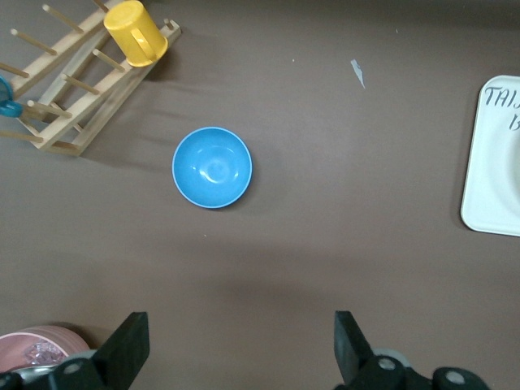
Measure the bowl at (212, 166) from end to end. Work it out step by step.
Real span ~ 13.6 cm
Opposite edges: (212, 127), (212, 207)
Span in the image = 207 - 127 = 80 px
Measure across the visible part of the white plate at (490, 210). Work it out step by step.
Real span ~ 26.0 cm
Opposite edges: (490, 79), (490, 232)
Span in the image = 232 - 79 = 153 px
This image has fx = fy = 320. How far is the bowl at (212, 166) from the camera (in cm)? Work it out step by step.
Distance = focal length * real span / span in the image = 320 * 13.6 / 80 = 54.4 cm
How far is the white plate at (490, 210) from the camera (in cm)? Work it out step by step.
Distance = focal length * real span / span in the image = 320 * 26.0 / 153 = 54.4 cm
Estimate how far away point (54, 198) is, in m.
0.596
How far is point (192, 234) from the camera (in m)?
0.579
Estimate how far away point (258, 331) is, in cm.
57.8
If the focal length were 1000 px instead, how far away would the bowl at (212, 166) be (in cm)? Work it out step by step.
Distance = focal length * real span / span in the image = 1000 * 13.6 / 80 = 170.0 cm
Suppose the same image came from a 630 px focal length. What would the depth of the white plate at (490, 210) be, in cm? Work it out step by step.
Distance = focal length * real span / span in the image = 630 * 26.0 / 153 = 107.1 cm
